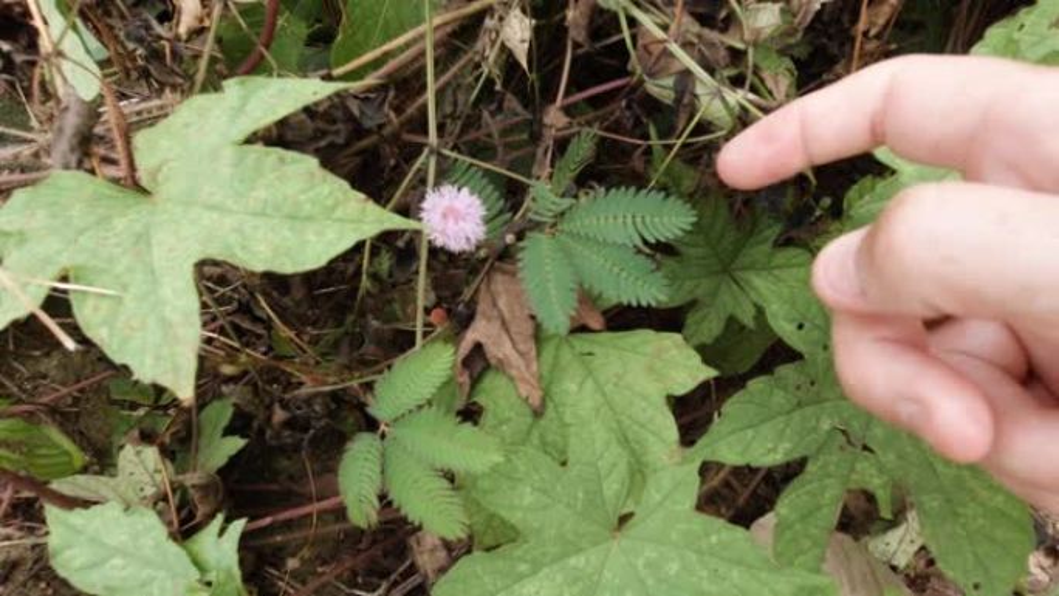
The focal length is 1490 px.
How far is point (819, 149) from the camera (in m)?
0.380
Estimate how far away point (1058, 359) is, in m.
0.365
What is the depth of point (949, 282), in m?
0.307
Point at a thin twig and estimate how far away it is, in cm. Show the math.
Position in the image: (119, 135)
Edge pixels: (104, 79), (133, 188)
Span in the image = √((133 − 104)² + (188 − 79)²) = 113 px
True span ≈ 3.3 cm
Depth = focal length × true span / span in the image = 1490 × 3.3 / 113 = 43.5 cm
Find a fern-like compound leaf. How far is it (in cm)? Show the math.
Position in the image: (630, 217)
Edge pixels: (562, 219), (695, 215)
Span in the image = √((695 − 562)² + (219 − 215)²) = 133 px
True span ≈ 4.0 cm
Depth = focal length × true span / span in the image = 1490 × 4.0 / 133 = 44.8 cm
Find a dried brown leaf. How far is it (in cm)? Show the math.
Position in the image: (503, 335)
Edge pixels: (493, 270), (530, 406)
Span in the image = √((530 − 493)² + (406 − 270)²) = 141 px
True span ≈ 4.5 cm
Depth = focal length × true span / span in the image = 1490 × 4.5 / 141 = 47.6 cm
